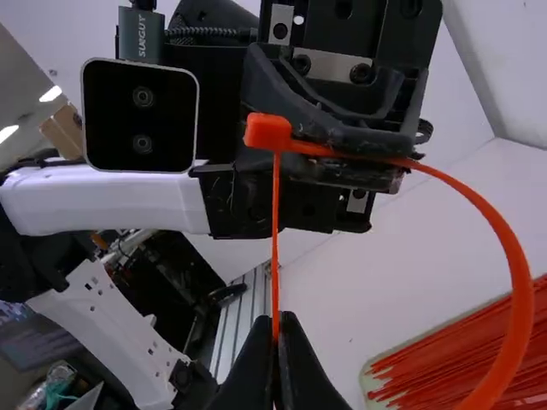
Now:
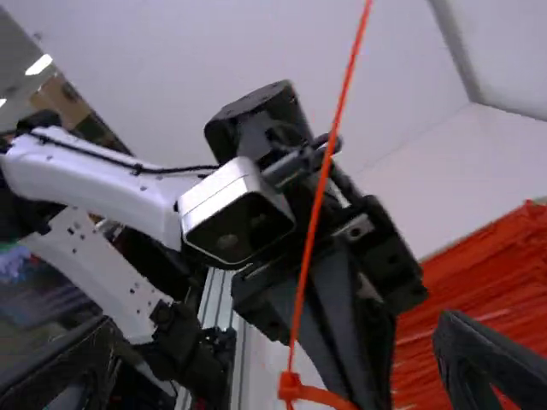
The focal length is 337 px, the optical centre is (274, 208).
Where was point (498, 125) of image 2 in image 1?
[531, 164]
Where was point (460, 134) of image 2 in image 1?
[488, 172]
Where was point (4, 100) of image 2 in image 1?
[17, 126]
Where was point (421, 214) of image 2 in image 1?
[455, 261]
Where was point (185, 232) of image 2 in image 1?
moved
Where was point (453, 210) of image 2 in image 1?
[491, 258]
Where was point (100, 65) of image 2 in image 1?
hidden
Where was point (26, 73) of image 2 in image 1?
[41, 99]
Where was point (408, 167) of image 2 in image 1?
[433, 206]
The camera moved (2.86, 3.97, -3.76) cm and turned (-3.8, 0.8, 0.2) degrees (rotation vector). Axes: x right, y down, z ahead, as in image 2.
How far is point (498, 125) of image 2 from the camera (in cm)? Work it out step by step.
In image 1: (531, 164)
Lens distortion: small
Without the rotation = (531, 164) rotated by (3.8, -0.8, -0.2) degrees = (526, 141)
Parallax in x = 526 − 498 = 28 px
Pixels from centre = 526 − 274 = 252 px
Depth = (focal length × move right − pixels from centre × move ahead) ÷ parallax = (337 × 2.86 − 252 × (-3.76)) ÷ 28 = (963.82 − (-947.52)) ÷ 28 = 1911.34 ÷ 28 = 68.3 cm
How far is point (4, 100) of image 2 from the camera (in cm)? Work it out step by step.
In image 1: (17, 126)
Lens distortion: small
Without the rotation = (17, 126) rotated by (3.8, -0.8, -0.2) degrees = (4, 102)
Parallax in y = 102 − 100 = 2 px, too small to triangulate
Estimated depth ≈ 353.7 cm
